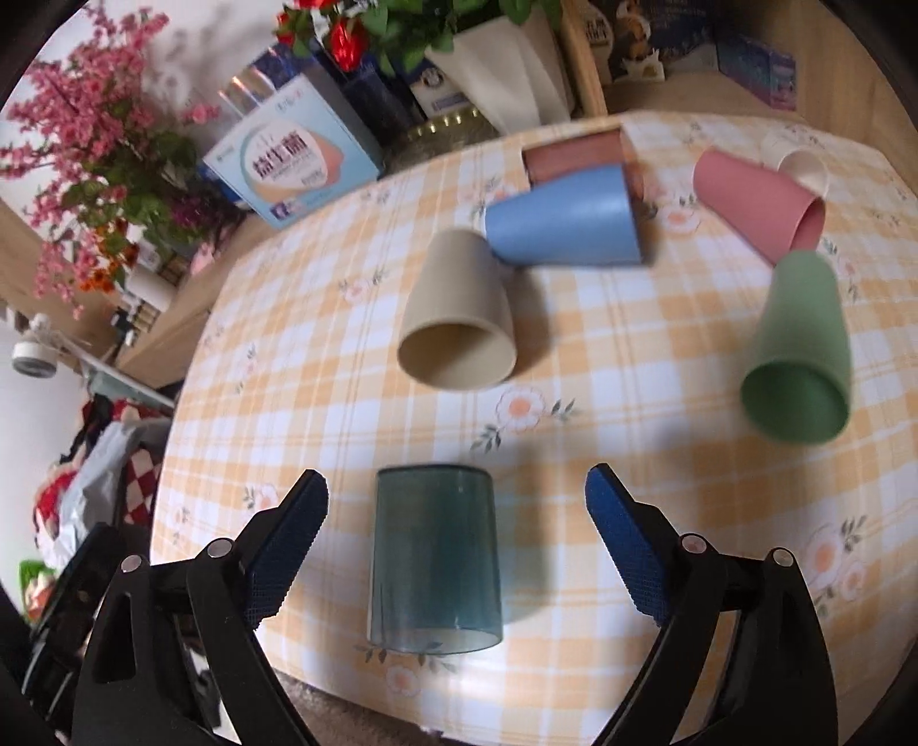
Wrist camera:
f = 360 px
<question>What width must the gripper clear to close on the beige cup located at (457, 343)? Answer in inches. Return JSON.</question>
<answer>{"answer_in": 2.4}</answer>
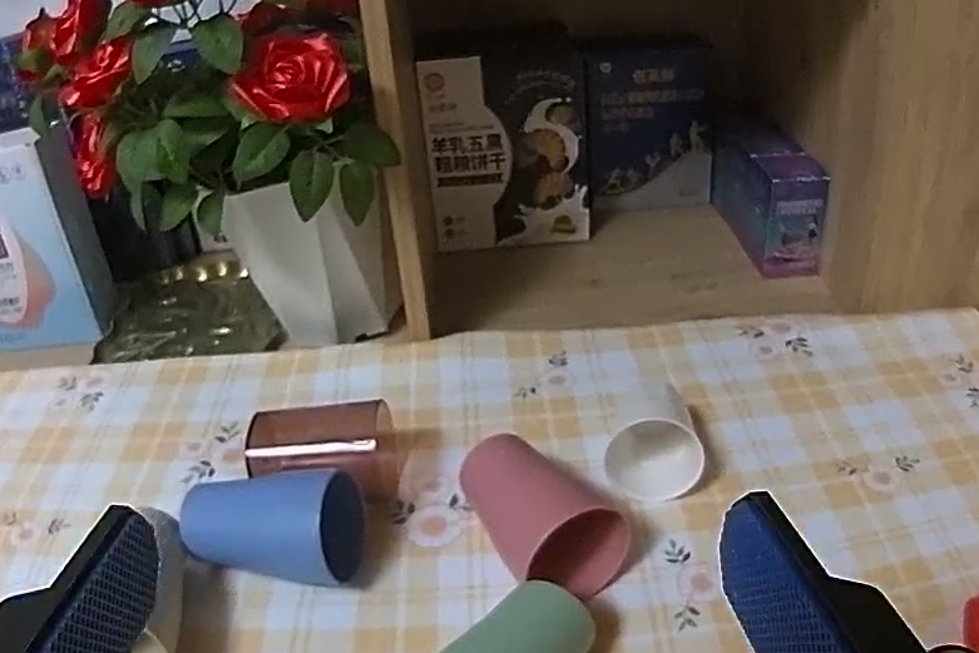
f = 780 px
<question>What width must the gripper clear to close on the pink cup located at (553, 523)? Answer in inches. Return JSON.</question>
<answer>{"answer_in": 2.5}</answer>
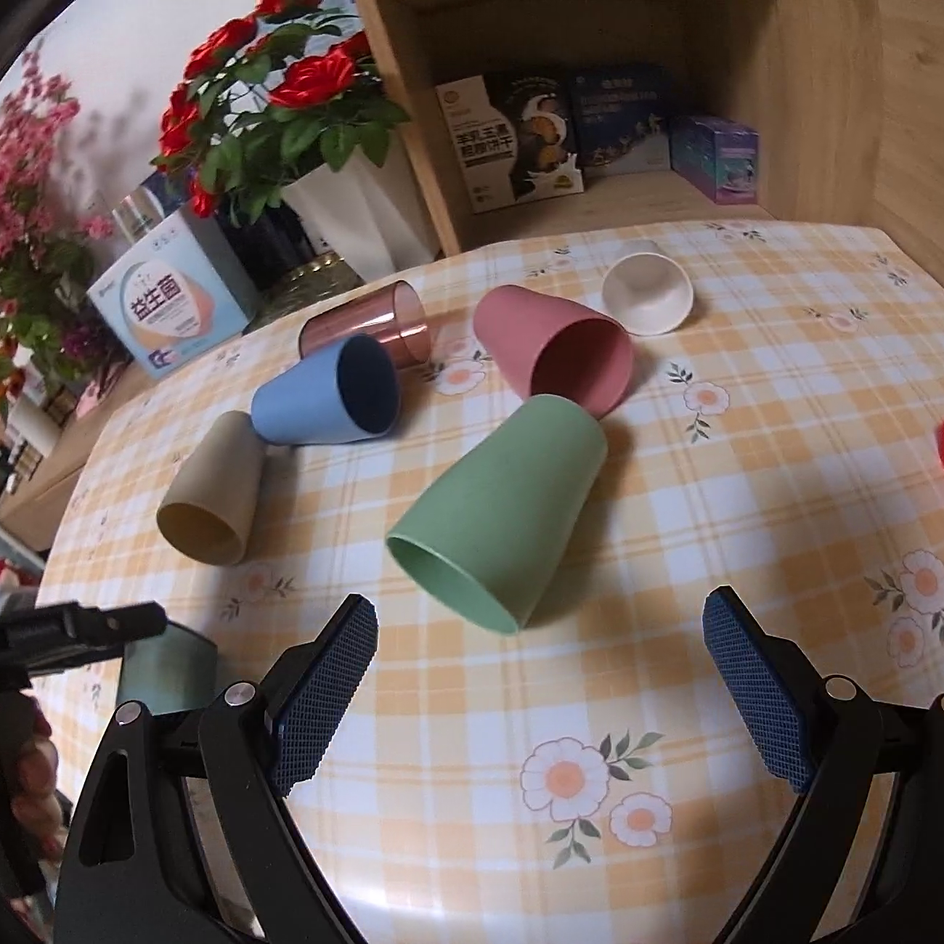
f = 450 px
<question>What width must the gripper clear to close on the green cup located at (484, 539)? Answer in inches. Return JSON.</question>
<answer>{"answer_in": 2.4}</answer>
